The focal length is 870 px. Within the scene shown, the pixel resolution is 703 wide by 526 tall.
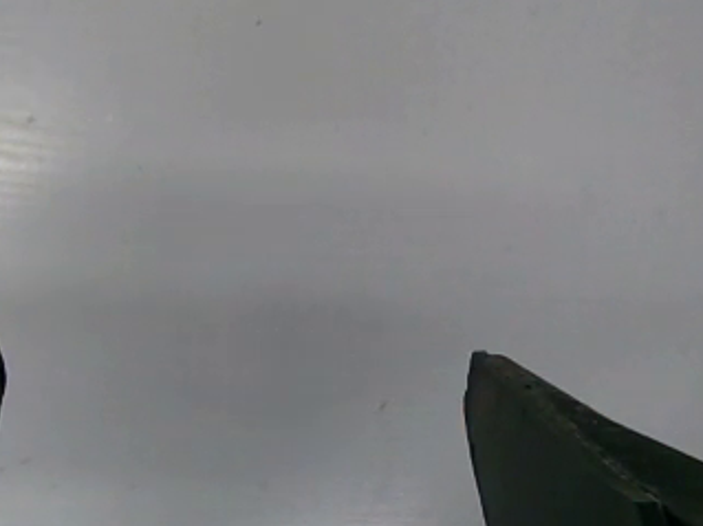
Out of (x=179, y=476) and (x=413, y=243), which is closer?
(x=179, y=476)

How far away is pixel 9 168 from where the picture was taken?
0.304 m

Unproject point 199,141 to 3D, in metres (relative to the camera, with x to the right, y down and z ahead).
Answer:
(-0.058, -0.046, 0.327)

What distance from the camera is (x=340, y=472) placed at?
0.356m

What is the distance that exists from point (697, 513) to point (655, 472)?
13mm

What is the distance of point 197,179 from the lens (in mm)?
328

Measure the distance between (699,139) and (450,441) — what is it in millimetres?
174

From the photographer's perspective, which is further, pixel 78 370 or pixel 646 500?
pixel 78 370

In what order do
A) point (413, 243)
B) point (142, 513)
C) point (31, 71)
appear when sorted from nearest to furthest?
point (31, 71) < point (142, 513) < point (413, 243)

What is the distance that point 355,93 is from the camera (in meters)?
0.346

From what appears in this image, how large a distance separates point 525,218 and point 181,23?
6.43 inches

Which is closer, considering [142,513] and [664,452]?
[664,452]

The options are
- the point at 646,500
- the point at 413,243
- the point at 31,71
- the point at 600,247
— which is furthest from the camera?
the point at 600,247

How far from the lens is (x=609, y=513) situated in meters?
0.090

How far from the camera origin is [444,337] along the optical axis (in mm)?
367

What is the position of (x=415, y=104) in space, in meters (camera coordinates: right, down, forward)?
(0.025, -0.064, 0.355)

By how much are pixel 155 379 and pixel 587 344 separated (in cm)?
18.8

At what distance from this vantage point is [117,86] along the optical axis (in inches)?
12.41

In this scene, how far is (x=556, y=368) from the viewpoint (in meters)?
0.386

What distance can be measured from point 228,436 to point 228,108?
128 millimetres

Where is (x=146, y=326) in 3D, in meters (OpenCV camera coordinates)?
(-0.079, 0.024, 0.325)

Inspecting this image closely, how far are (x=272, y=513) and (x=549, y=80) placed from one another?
214 mm

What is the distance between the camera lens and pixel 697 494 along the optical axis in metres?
0.088
